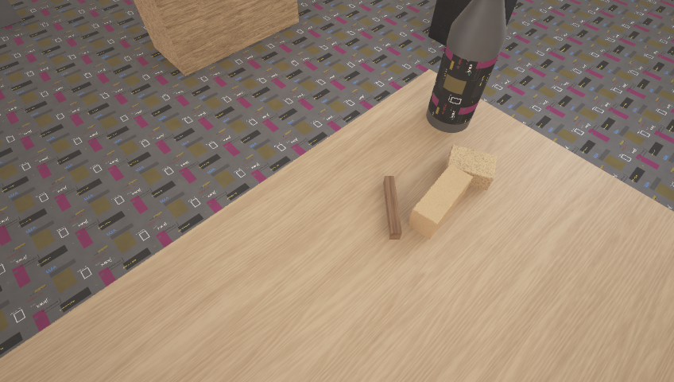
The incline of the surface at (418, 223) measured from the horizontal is 90°.
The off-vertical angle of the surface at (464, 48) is 0°.
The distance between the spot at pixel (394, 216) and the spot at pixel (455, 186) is 72 millimetres.
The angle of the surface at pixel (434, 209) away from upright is 90°.
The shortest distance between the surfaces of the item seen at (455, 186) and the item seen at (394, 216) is 10 millimetres.
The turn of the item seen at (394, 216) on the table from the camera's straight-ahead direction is 2°.
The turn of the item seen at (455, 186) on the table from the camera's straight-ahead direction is 39°.
